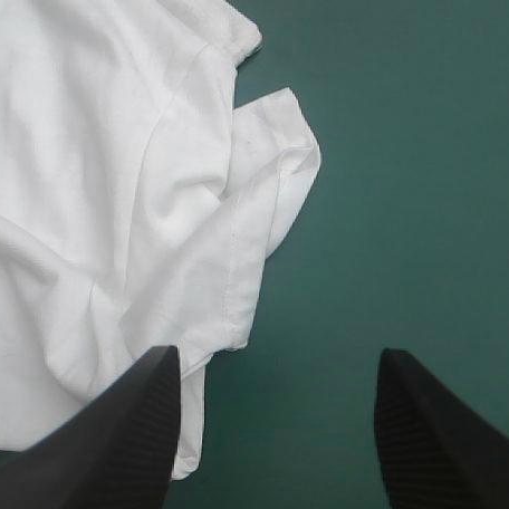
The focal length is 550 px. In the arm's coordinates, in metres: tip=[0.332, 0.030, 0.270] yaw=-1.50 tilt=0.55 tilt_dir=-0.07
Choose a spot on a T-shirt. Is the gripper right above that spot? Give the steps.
T-shirt: pixel (51, 166)
Going straight down, the gripper lands at: (244, 361)
Offset right in the image ≈ -0.104 m
Offset up in the image ≈ 0.100 m
Image right, in the arm's axes = (cos(yaw), sin(yaw)) = (cos(-1.50), sin(-1.50)) = (0.071, -0.997)
Image up, in the arm's axes = (-sin(yaw), cos(yaw)) = (0.997, 0.071)
Move = offset right * image right + offset up * image up = -0.104 * (0.071, -0.997) + 0.100 * (0.997, 0.071) = (0.092, 0.111) m
Goal = tip + move = (0.332, 0.030) + (0.092, 0.111) = (0.424, 0.141) m
Distance to move = sqrt(0.092^2 + 0.111^2) = 0.144 m
Lined up (within 0.02 m)? 0.144 >= 0.02, so no
